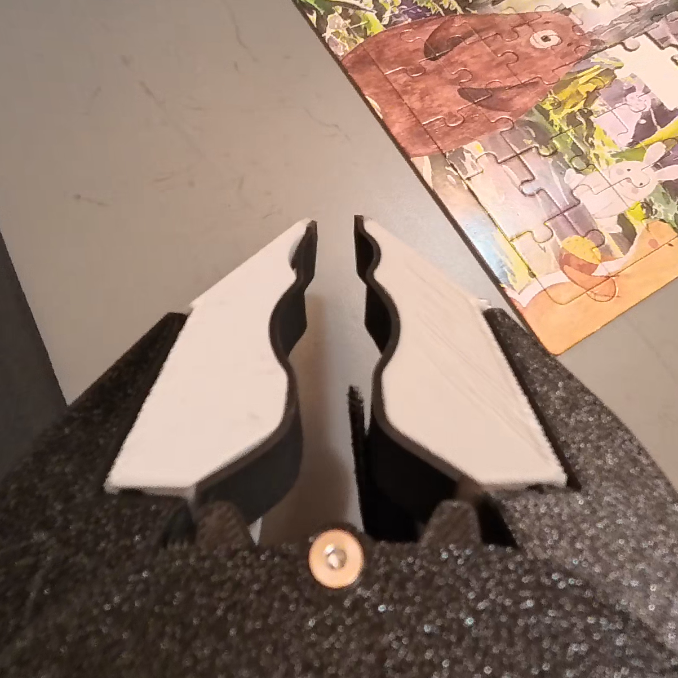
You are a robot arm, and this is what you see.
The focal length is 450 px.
Operator: Please report the distance between the lens and point (166, 438). Tell me briefly.
Robot: Roughly 7.3 cm.
Operator: What's the distance from my viewpoint to point (474, 219)? Answer in a sentence.
Robot: I'd estimate 19.2 cm.
Operator: How far from the camera would you say point (280, 73) is? Tell me briefly.
Robot: About 20.0 cm.
